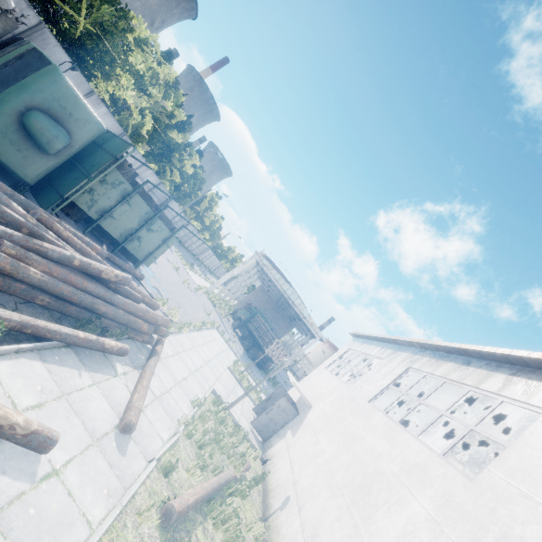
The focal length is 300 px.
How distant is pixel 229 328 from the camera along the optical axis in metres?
33.8

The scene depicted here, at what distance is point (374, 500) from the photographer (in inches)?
256

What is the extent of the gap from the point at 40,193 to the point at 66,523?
937 cm

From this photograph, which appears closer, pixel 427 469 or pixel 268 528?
pixel 427 469

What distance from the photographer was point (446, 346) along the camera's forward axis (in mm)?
9724

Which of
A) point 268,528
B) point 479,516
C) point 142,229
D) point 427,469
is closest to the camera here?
point 479,516

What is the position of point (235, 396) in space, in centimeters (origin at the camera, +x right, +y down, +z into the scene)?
(-191, 682, 1592)

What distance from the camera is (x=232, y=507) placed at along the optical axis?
280 inches

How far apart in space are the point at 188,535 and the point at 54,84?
36.0 feet

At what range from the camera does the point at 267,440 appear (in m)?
15.1

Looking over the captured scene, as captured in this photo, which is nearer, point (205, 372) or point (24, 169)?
point (24, 169)

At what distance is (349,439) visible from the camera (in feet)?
30.9

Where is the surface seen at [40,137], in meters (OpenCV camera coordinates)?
(-6.08, -3.49, 7.96)

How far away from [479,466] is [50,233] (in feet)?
78.3

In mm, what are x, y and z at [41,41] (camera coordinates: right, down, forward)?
(-7630, -7604, 10125)

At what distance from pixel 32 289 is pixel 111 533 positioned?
4.61 meters

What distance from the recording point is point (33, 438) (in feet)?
12.9

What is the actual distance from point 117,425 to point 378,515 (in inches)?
227

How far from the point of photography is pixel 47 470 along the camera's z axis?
4.08 m

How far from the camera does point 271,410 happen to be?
47.7 feet

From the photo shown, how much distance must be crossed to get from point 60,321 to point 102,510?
404cm

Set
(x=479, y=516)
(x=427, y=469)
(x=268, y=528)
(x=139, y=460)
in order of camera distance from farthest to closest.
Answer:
1. (x=268, y=528)
2. (x=427, y=469)
3. (x=139, y=460)
4. (x=479, y=516)
